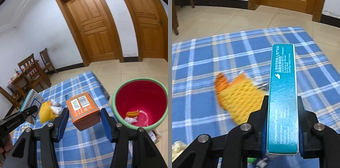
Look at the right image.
Taking depth into account, what's the distance between the teal box seen at (282, 95) and the desk seen at (193, 72)? Use a full sentence.
Answer: The 3D distance between the teal box seen at (282, 95) and the desk seen at (193, 72) comes to 0.269 m.
Taking depth into account, what's the distance between the spot at pixel (324, 98) and the spot at pixel (278, 95)? Use a full sentence.
Answer: The 3D distance between the spot at pixel (324, 98) and the spot at pixel (278, 95) comes to 0.200 m.
Taking depth into account, what's the distance between the spot at pixel (249, 59) and the spot at pixel (197, 28)? Use a full sentence.
Answer: The 3D distance between the spot at pixel (249, 59) and the spot at pixel (197, 28) comes to 1.460 m.
Taking depth into account, what's the distance between the spot at pixel (230, 108) and the spot at pixel (186, 4)? Use a full sentence.
Answer: The 3D distance between the spot at pixel (230, 108) and the spot at pixel (186, 4) comes to 2.517 m.
